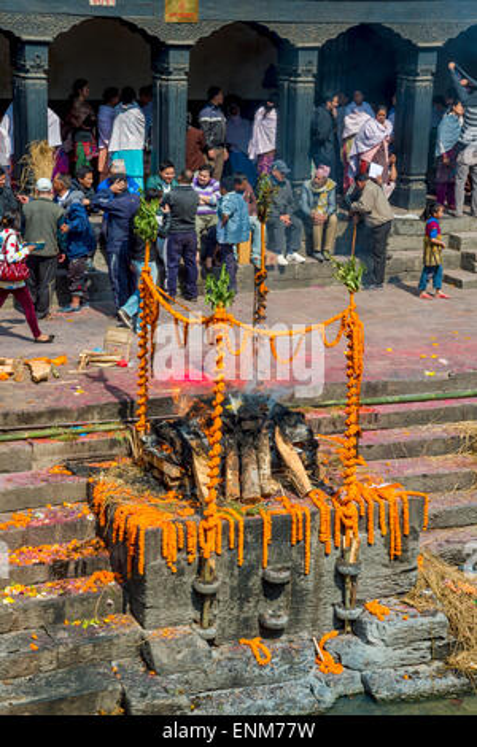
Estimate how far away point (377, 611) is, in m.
11.08
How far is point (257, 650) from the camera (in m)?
10.70
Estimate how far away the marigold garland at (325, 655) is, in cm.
1075.4
